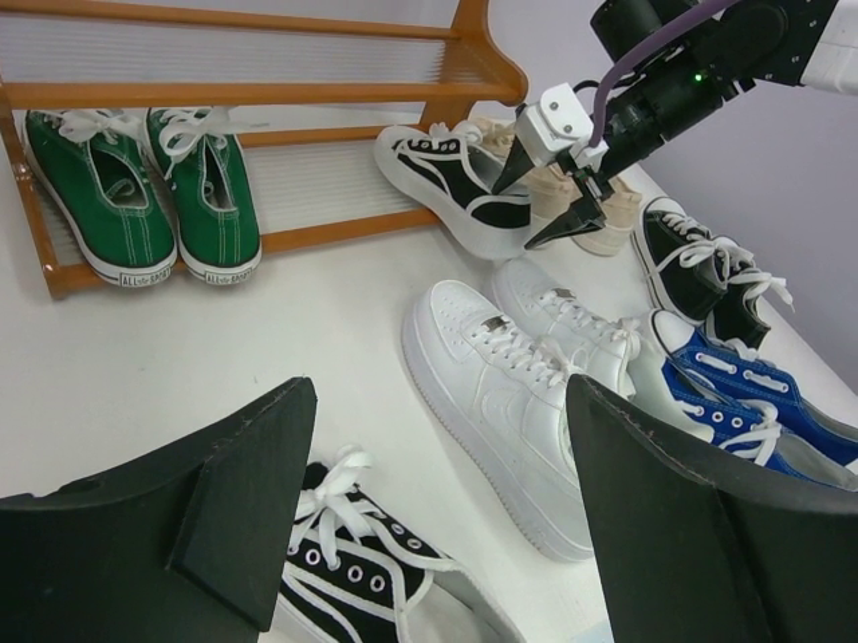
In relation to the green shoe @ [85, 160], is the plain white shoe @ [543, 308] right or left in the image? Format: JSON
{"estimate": "right"}

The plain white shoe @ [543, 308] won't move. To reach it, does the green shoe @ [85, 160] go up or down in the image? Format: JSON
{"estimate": "down"}

